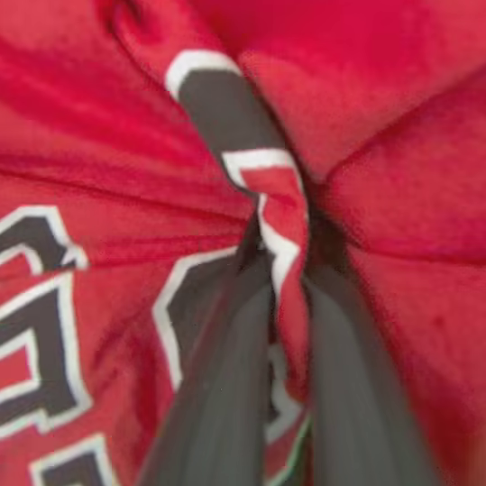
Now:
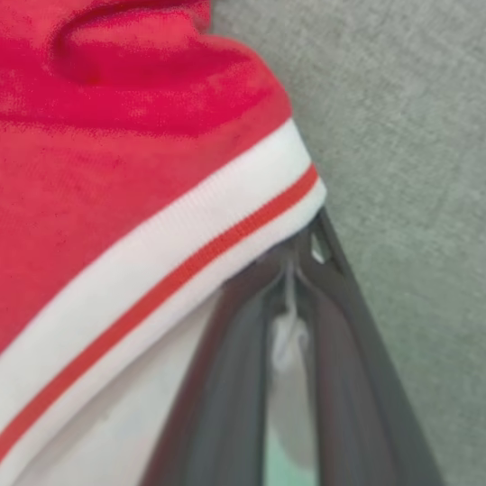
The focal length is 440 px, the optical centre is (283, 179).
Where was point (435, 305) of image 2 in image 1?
out of view
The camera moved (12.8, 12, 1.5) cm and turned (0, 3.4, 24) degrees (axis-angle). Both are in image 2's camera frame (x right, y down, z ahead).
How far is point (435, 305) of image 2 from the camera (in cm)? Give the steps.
In image 1: out of view, so can't triangulate
Depth ≈ 11.0 cm
